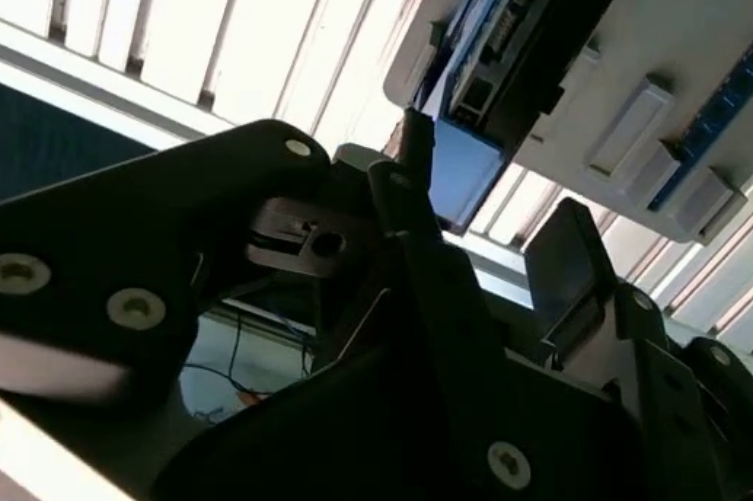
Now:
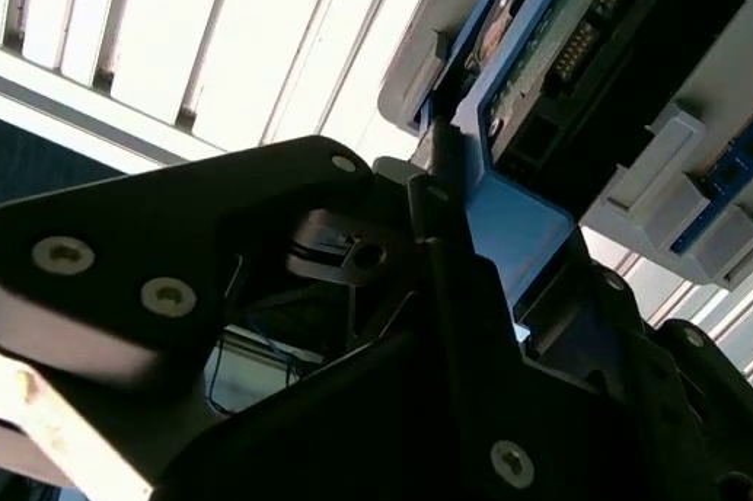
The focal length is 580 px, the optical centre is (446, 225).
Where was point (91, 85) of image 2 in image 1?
[124, 70]
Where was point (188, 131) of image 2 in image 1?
[209, 110]
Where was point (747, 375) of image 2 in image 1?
[725, 325]
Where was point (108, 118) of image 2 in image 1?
[139, 100]
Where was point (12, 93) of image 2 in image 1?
[55, 80]
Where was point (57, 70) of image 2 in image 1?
[95, 58]
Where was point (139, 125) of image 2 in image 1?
[165, 106]
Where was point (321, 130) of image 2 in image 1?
[328, 106]
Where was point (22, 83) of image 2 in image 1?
[65, 70]
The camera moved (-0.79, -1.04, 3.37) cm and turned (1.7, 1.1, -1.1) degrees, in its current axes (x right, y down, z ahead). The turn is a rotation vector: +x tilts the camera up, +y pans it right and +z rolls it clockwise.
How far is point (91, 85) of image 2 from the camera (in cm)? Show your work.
Match in image 1: (124, 70)
Lens distortion: small
With the camera's turn undone = (124, 70) rotated by (-1.7, -1.1, 1.1) degrees = (115, 80)
Parallax in x = 115 - 91 = 24 px
Pixels from centre = 115 - 446 = -331 px
Depth = (focal length * move right - pixels from centre * move ahead) / parallax = (580 * (-0.79) - (-331) * 3.37) / 24 = (-458.2 - (-1115.47)) / 24 = 657.27 / 24 = 27.4 cm
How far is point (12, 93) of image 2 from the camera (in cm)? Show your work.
Match in image 1: (55, 80)
Lens distortion: too large to triangulate
Estimated depth ~ 27.3 cm
